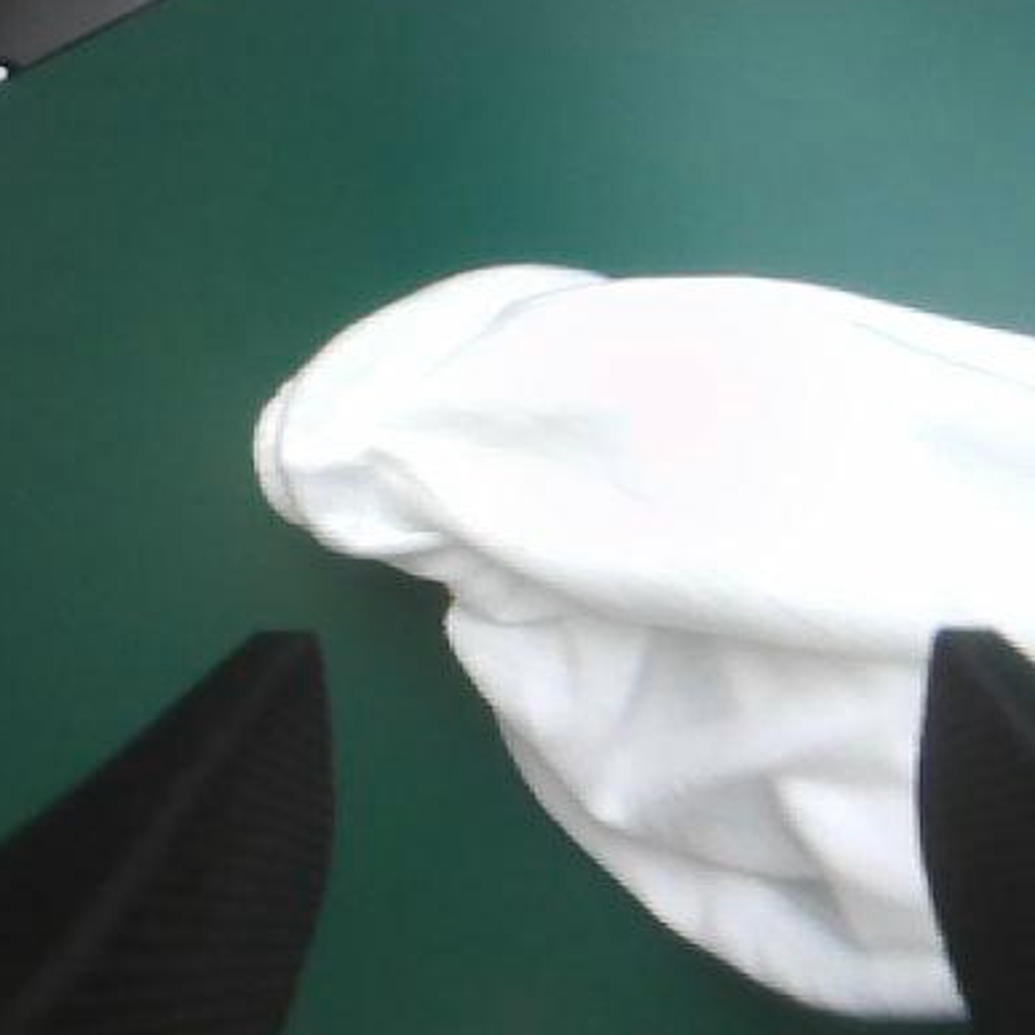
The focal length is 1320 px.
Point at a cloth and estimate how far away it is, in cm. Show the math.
Pixel: (704, 506)
Edges: (853, 1011), (891, 306)
Size in the image = √((891 - 853)² + (1011 - 306)²) = 706 px
Actual size ≈ 14.5 cm
Distance from the camera = focal length · actual size / size in the image = 1320 · 14.5 / 706 = 27.1 cm
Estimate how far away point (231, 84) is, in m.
0.38
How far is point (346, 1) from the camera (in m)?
0.38
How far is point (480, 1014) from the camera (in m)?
0.29
